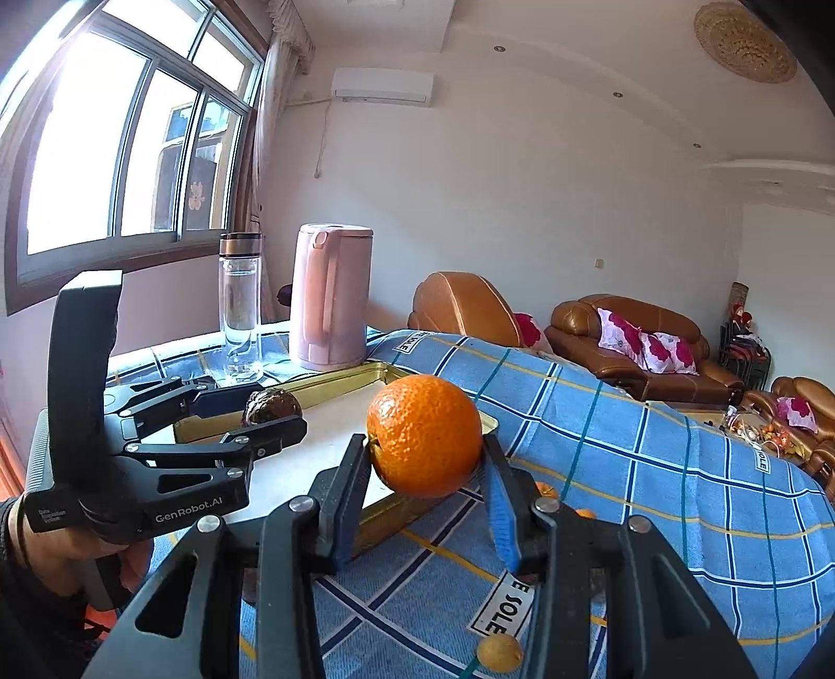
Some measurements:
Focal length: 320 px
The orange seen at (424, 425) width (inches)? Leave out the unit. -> 1.5
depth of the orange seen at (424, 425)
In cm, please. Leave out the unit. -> 10.0
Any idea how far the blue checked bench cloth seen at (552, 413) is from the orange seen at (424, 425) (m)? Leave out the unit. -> 0.349
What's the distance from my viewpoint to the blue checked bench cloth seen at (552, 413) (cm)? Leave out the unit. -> 39.8
